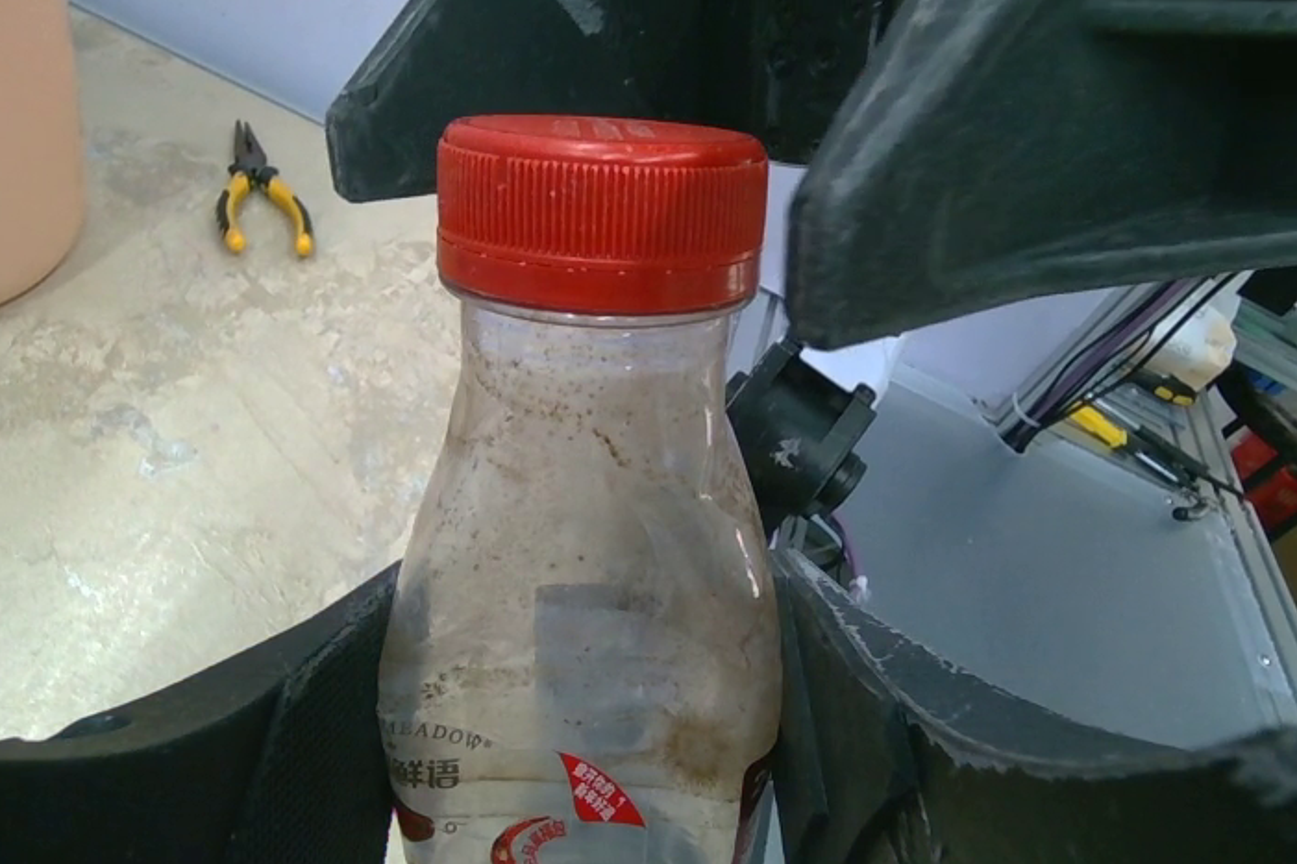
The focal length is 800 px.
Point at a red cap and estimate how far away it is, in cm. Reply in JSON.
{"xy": [600, 206], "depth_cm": 8.2}
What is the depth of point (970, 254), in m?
0.071
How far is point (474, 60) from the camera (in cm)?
12.3
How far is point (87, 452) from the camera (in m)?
0.416
